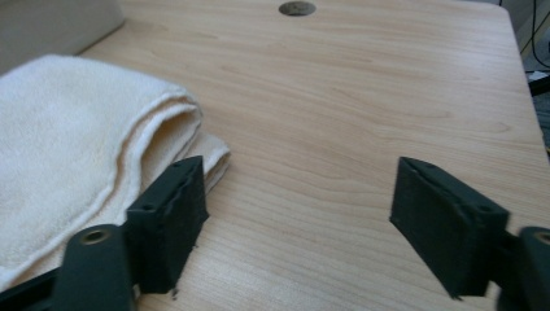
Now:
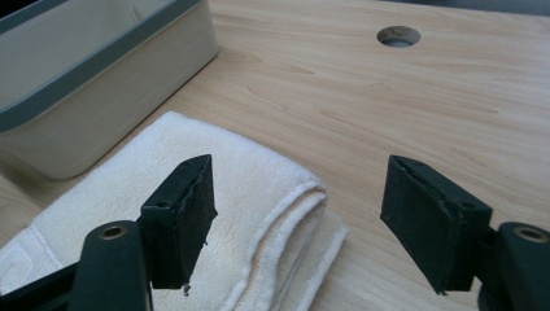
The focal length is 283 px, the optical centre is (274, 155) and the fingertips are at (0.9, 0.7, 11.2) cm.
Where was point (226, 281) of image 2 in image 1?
[91, 189]
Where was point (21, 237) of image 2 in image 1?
out of view
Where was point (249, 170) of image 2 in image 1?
[122, 88]
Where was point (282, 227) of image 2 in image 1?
[146, 128]
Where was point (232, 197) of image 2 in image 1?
[104, 115]
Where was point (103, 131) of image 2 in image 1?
out of view
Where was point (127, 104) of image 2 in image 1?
[7, 60]
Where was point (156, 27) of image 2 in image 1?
out of view
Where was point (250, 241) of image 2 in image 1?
[114, 145]
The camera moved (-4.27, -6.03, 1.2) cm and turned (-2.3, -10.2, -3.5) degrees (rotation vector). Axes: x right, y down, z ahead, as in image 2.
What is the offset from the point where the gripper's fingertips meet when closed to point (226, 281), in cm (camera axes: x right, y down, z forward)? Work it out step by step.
Match in image 1: (91, 189)
Lens distortion: small
Without the rotation = (91, 189) rotated by (2.3, 10.2, 3.5) degrees = (155, 166)
Parallax in y = 166 - 281 = -115 px
Pixels from centre = 166 - 155 = 11 px
Depth = (focal length * move down - pixels from centre * move ahead) / parallax = (283 * (-6.03) - 11 * 1.2) / (-115) = (-1706.49 - 13.2) / (-115) = -1719.69 / (-115) = 15.0 cm
Right of the camera = (x - centre x) * depth / focal length = (226 - 274) * 15.0 / 283 = -2.5 cm
Down from the camera = (y - centre y) * depth / focal length = (281 - 155) * 15.0 / 283 = 6.7 cm
Offset = (right, down, depth) - fingertips = (-2.5, 6.7, 15.0) - (0.9, 0.7, 11.2) = (-3.4, 6.0, 3.8) cm
Is that point where the fingertips would close? no
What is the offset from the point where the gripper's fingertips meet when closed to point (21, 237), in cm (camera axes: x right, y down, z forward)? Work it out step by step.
Match in image 1: out of view, so can't triangulate
Depth ≈ 17.8 cm
Right of the camera ≈ -16.1 cm
Down from the camera ≈ 5.3 cm
Offset = (right, down, depth) - fingertips = (-16.1, 5.3, 17.8) - (0.9, 0.7, 11.2) = (-17.0, 4.6, 6.6) cm
Is that point where the fingertips would close? no
